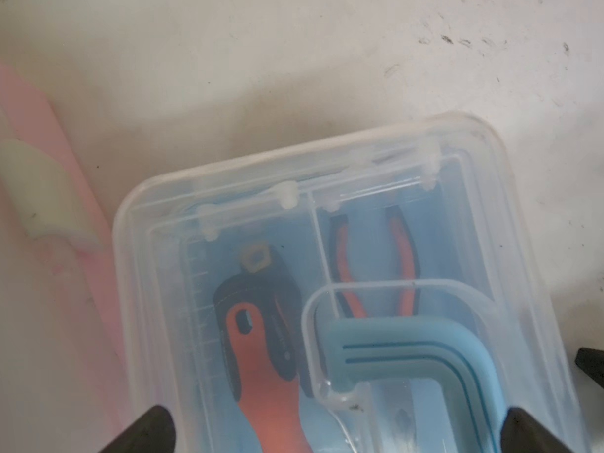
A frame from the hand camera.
Operator: What distance separates the surface at [64, 136] from the camera?
Robot: 0.261m.
Operator: From where this photo was taken, how far away is the surface at [336, 99]?
Robot: 0.249m.
Operator: Give me the range from the camera to the surface at [446, 91].
Robot: 0.243m.
Operator: Is the surface at [570, 279] more in the foreground than the surface at [420, 4]? (Y/N)
Robot: Y.
Operator: 0.58m: is the surface at [4, 30] farther than that from the camera? (Y/N)
Robot: N.
Operator: Where along the depth axis is the surface at [5, 13], counting from the camera?
Robot: 0.284m.
